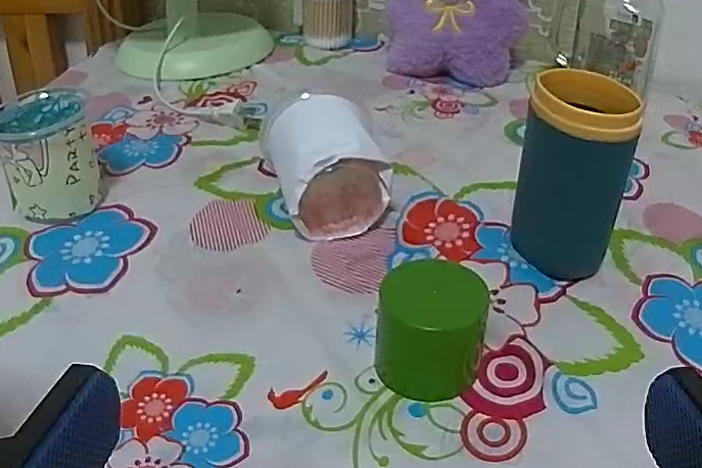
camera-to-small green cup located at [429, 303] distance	11 inches
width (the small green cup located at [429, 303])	2 inches
